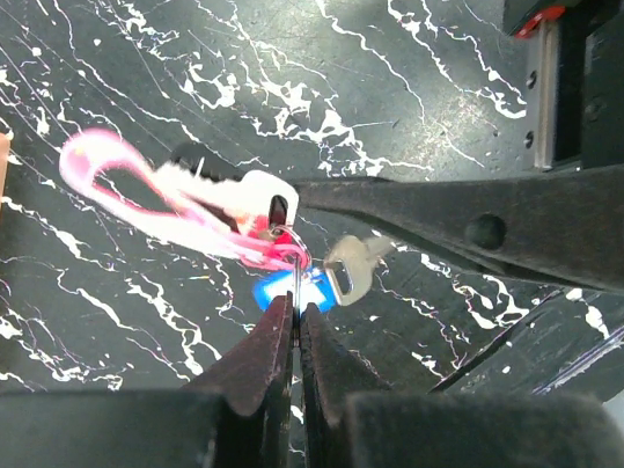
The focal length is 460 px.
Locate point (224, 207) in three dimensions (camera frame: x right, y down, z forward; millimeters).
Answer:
(-29, -9, 151)

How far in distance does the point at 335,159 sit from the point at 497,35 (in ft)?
0.475

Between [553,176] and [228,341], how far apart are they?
1.234 feet

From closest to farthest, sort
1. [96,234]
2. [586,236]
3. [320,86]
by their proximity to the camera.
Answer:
[586,236] → [320,86] → [96,234]

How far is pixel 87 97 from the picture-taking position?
34.8cm

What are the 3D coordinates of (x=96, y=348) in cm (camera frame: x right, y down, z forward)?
(-20.8, 11.0, 43.2)

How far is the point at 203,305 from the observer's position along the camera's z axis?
41.1 cm

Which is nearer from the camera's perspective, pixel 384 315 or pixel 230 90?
pixel 230 90

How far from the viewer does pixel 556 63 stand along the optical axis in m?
0.143

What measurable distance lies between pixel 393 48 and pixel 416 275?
0.604ft

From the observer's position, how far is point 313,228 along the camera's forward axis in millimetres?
382

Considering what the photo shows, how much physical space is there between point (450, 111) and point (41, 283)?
1.261 feet

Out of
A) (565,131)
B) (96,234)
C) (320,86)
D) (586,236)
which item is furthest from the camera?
(96,234)

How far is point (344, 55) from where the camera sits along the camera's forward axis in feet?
1.092

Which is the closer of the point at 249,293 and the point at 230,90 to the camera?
the point at 230,90

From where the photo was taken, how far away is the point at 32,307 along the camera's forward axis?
0.417 metres

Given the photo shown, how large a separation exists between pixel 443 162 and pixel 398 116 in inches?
2.03

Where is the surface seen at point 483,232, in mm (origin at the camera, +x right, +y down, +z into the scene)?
(37, 0, 99)

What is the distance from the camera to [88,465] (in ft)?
0.098

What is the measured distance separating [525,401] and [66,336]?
1.562 feet

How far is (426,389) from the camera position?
0.034 m

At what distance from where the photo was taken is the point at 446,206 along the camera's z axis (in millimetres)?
105

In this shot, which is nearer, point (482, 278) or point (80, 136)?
point (80, 136)
